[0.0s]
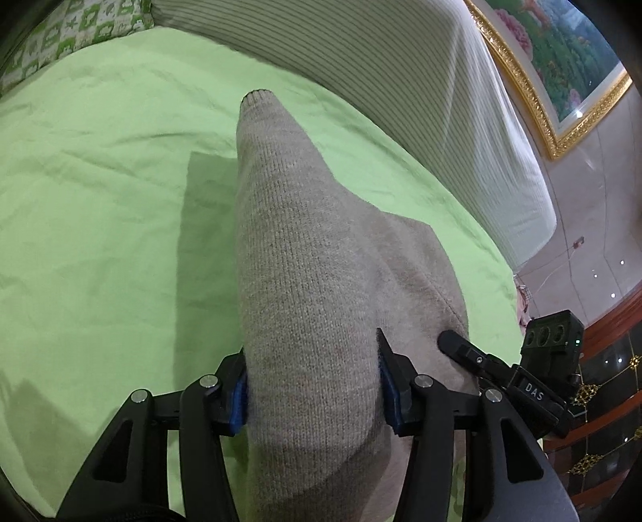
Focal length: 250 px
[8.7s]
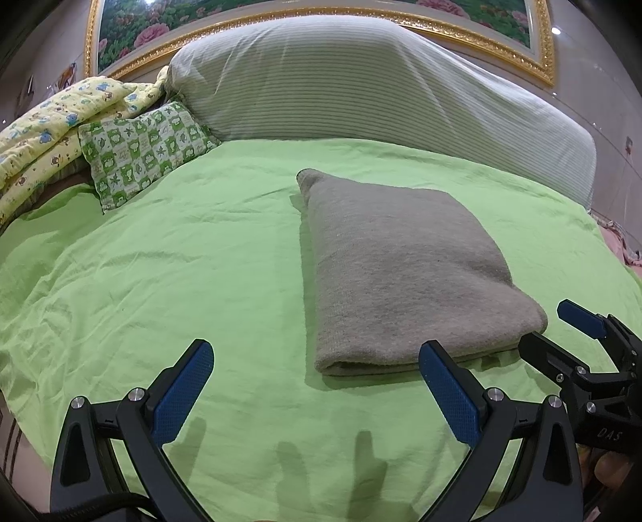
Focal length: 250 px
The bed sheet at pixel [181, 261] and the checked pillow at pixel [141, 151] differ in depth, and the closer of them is the bed sheet.
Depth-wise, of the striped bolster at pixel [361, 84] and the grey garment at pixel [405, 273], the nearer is the grey garment.
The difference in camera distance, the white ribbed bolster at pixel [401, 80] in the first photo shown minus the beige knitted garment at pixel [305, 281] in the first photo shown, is 22.1 cm.
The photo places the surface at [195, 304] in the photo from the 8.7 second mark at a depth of 21.5 cm.
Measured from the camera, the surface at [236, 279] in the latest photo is 24.5 cm away.
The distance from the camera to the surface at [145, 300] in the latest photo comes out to 21.0 cm.
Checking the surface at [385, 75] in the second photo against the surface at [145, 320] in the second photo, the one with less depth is the surface at [145, 320] in the second photo.
